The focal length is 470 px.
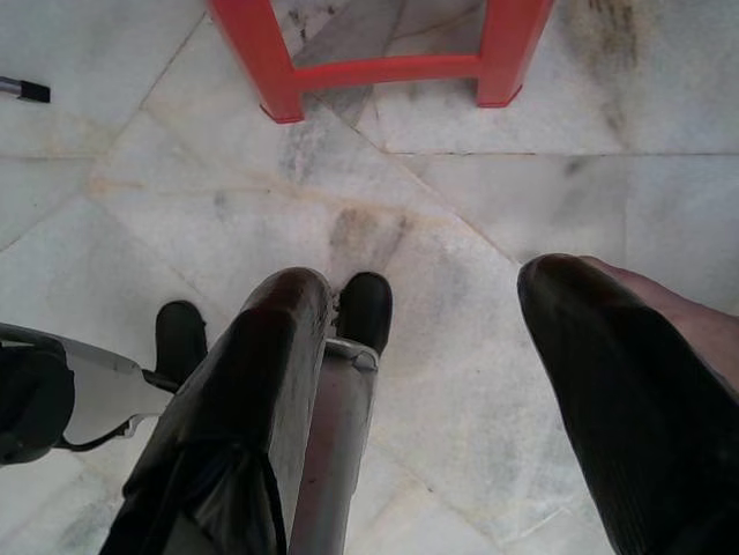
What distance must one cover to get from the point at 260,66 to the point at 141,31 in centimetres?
28.9

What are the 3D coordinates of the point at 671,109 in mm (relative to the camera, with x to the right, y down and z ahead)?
(396, -215, 612)

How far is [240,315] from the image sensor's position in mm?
78

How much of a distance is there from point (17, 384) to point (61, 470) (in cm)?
51.1

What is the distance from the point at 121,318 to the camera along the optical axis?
0.68 metres

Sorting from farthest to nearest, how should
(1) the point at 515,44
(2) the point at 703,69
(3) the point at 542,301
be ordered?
(2) the point at 703,69
(1) the point at 515,44
(3) the point at 542,301

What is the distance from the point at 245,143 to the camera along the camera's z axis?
25.67 inches

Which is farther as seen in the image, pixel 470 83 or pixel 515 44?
pixel 470 83

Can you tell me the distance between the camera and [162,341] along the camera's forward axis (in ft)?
2.10

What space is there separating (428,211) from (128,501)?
60.7 centimetres

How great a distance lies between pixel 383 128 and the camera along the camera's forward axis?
63.7 centimetres

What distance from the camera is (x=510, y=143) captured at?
62.5 cm

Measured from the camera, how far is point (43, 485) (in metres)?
0.70

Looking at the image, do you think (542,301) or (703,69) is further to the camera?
(703,69)

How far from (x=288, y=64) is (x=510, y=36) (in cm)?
22.3

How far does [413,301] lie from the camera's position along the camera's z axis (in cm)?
64.9

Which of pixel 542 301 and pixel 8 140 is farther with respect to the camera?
pixel 8 140

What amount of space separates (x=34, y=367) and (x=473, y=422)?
1.712 ft

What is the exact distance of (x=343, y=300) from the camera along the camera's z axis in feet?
2.10

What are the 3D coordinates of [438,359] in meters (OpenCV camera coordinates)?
(0.095, 0.119, 0.650)

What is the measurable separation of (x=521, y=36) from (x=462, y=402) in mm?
456

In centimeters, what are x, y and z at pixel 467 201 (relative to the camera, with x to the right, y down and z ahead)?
(13.2, -9.7, 63.6)

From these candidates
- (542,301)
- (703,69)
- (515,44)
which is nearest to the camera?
(542,301)
